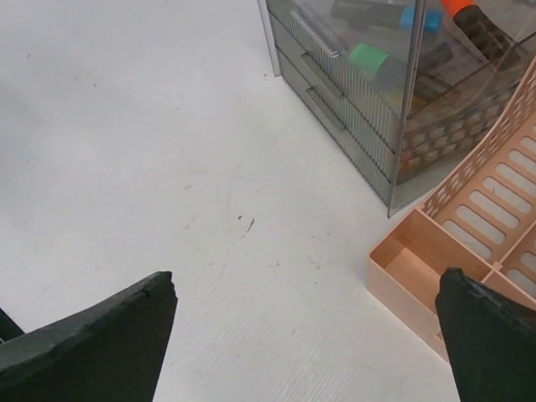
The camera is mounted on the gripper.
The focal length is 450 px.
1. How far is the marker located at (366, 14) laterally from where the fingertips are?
right 5.6 centimeters
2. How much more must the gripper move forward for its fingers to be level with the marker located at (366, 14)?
approximately 35.9 centimeters
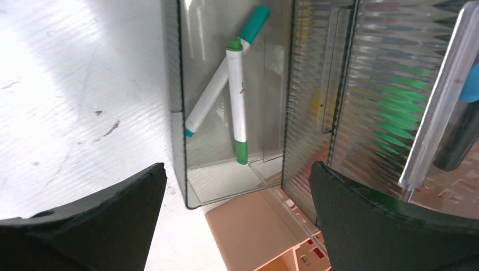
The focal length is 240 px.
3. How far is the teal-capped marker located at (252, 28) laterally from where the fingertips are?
right 1.1 centimeters
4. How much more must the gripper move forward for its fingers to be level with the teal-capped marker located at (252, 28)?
approximately 10.7 centimeters
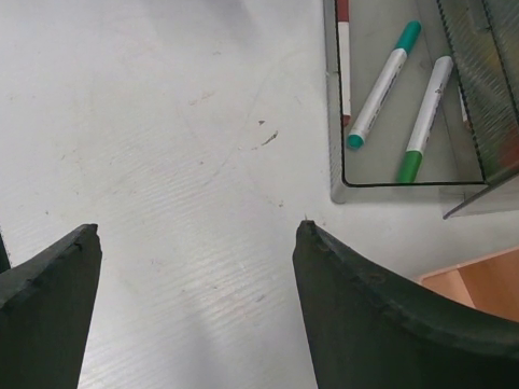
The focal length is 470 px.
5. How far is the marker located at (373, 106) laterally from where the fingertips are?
right 14.0 centimeters
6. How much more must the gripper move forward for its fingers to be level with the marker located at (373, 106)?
approximately 20.2 centimeters
